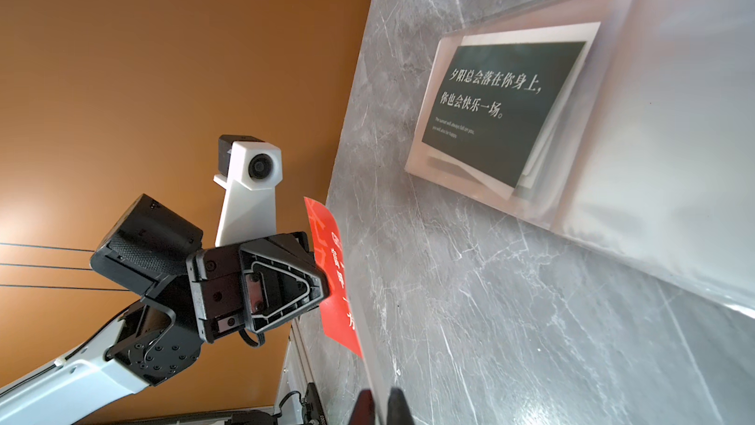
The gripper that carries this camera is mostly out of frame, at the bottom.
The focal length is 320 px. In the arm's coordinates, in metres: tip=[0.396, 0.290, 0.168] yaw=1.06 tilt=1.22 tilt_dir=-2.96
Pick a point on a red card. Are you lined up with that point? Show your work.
Red card: pixel (338, 320)
Where the gripper would land, going straight down: (638, 383)
Error right in the image ≈ -0.111 m
Error up in the image ≈ 0.032 m
Image right, in the arm's axes = (cos(yaw), sin(yaw)) = (cos(1.06), sin(1.06)) = (0.489, 0.872)
Image up, in the arm's axes = (-sin(yaw), cos(yaw)) = (-0.872, 0.489)
Move = error right × image right + error up × image up = -0.111 × (0.489, 0.872) + 0.032 × (-0.872, 0.489) = (-0.082, -0.081) m
New position = tip + move = (0.396, 0.290) + (-0.082, -0.081) = (0.314, 0.209) m
Distance to move = √((-0.082)² + (-0.081)²) = 0.115 m
Lined up (within 0.02 m)? 0.115 ≥ 0.02, so no
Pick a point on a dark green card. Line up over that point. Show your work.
Dark green card: pixel (503, 83)
Where the gripper would land, going straight down: (638, 383)
Error right in the image ≈ -0.035 m
Error up in the image ≈ 0.201 m
Image right, in the arm's axes = (cos(yaw), sin(yaw)) = (cos(1.06), sin(1.06)) = (0.489, 0.872)
Image up, in the arm's axes = (-sin(yaw), cos(yaw)) = (-0.872, 0.489)
Move = error right × image right + error up × image up = -0.035 × (0.489, 0.872) + 0.201 × (-0.872, 0.489) = (-0.192, 0.068) m
New position = tip + move = (0.396, 0.290) + (-0.192, 0.068) = (0.204, 0.358) m
Distance to move = √((-0.192)² + 0.068²) = 0.204 m
Lined up before moving (within 0.02 m)? 0.204 ≥ 0.02, so no
